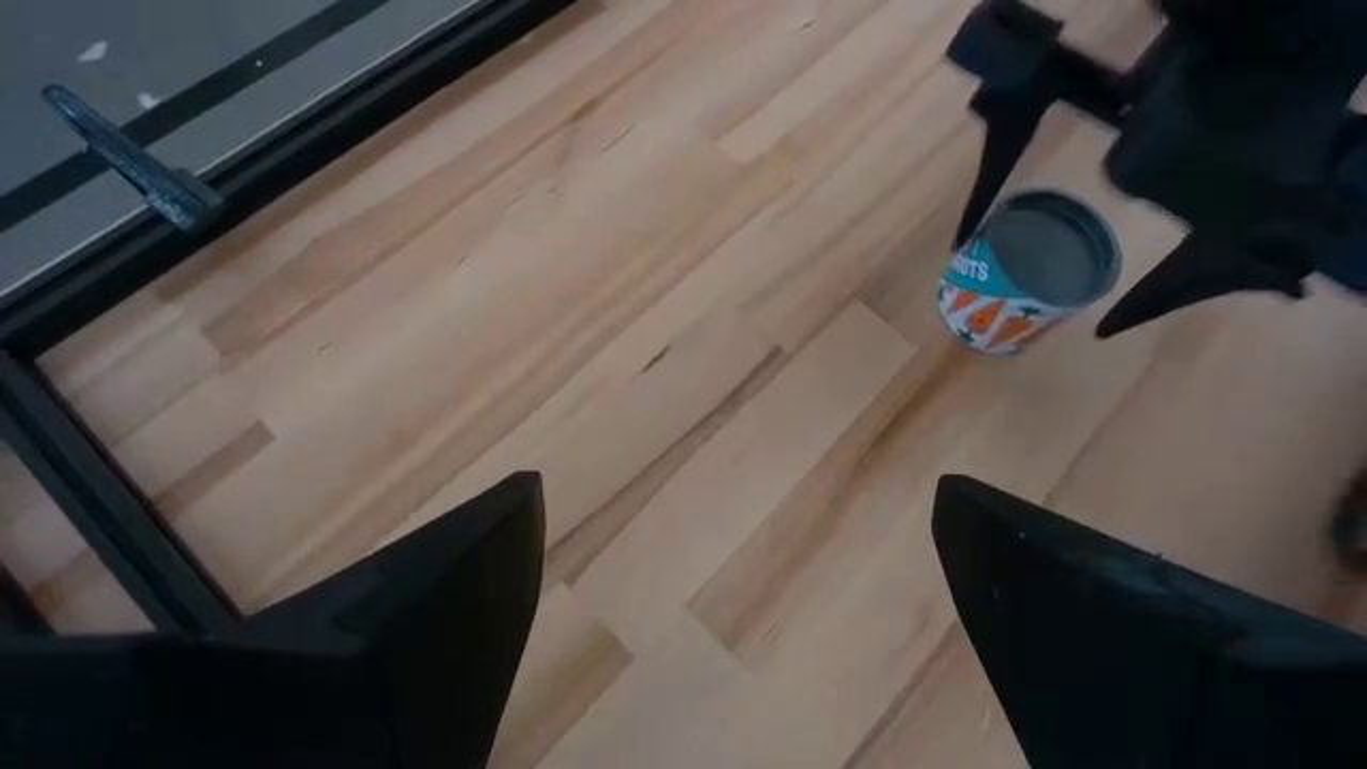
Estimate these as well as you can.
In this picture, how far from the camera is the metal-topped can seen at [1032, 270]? 32.1 centimetres
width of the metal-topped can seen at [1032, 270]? 6.0 centimetres
